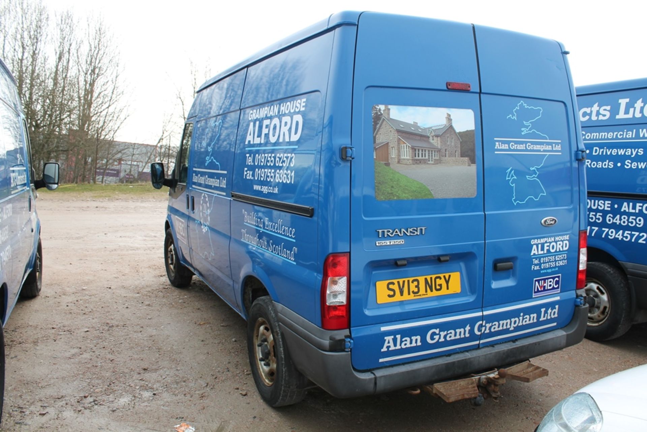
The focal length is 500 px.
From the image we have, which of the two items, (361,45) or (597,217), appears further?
(597,217)

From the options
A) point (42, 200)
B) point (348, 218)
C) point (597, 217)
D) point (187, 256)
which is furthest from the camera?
point (42, 200)

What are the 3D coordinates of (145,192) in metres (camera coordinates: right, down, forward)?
(-7.92, -1.03, 22.28)

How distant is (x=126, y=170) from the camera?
103ft

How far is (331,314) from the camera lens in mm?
2801

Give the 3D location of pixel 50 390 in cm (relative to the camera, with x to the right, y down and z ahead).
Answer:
(-206, 131, 378)

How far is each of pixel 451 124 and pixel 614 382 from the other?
5.36 feet

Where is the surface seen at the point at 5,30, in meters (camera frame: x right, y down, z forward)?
(-15.65, -9.12, 24.66)

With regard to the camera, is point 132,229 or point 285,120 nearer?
point 285,120

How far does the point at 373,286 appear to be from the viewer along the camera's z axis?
286 centimetres

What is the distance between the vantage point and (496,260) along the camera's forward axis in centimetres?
323

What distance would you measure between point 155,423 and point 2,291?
1.44 metres

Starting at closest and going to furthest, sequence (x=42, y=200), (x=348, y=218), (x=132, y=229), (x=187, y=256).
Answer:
(x=348, y=218) < (x=187, y=256) < (x=132, y=229) < (x=42, y=200)

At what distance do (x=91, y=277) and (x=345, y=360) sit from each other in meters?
5.56

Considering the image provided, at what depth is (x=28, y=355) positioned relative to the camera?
4395mm

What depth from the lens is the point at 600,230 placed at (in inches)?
191

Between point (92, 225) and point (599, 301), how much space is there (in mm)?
11093

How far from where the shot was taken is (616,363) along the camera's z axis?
4.50m

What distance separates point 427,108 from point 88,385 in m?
3.25

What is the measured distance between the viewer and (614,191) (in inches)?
184

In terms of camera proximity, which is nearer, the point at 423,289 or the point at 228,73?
the point at 423,289

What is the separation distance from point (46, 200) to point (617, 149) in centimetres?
1820

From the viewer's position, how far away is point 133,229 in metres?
11.8
